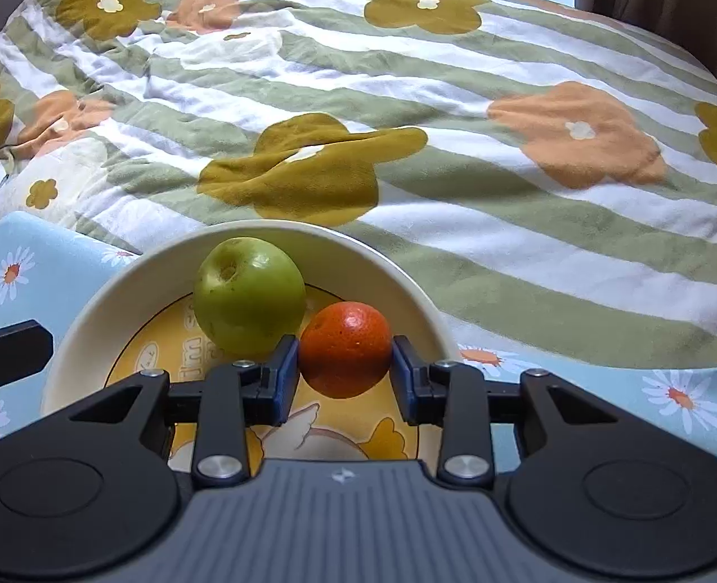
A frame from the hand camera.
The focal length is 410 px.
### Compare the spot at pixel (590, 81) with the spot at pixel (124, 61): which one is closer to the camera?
The spot at pixel (590, 81).

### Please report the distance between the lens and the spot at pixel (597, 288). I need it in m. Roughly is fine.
Roughly 0.41 metres.

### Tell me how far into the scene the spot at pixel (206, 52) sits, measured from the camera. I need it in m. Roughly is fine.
Roughly 0.75 metres.

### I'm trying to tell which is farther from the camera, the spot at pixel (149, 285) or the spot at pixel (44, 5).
The spot at pixel (44, 5).

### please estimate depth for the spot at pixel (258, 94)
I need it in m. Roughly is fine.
Roughly 0.66 metres.

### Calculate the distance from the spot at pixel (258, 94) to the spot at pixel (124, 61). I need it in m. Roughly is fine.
Roughly 0.44 metres.

